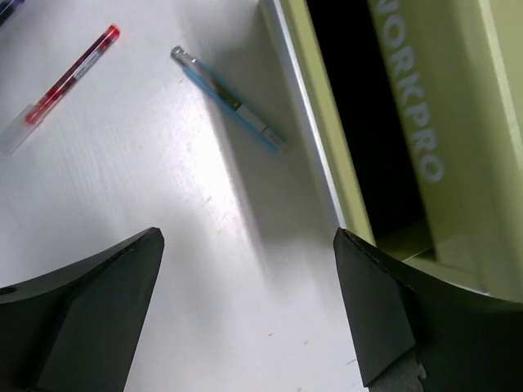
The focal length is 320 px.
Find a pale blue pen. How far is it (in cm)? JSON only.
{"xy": [194, 69], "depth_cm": 30.4}
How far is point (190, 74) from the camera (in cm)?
30.3
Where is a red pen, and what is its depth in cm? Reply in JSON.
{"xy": [20, 128], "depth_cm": 26.5}
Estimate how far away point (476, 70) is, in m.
0.157
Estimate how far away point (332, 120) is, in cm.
19.4
